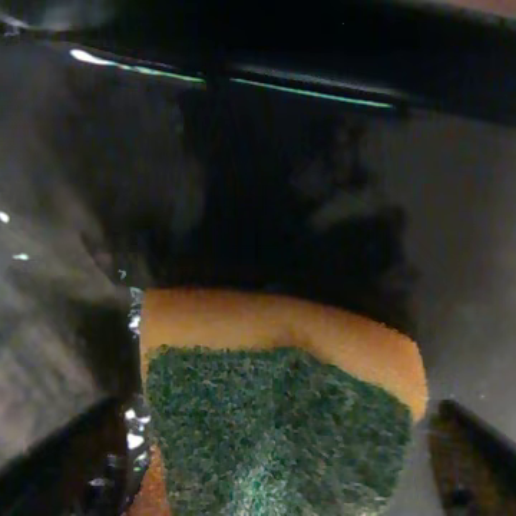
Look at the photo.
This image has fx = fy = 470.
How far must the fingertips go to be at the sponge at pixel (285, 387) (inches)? 0.7
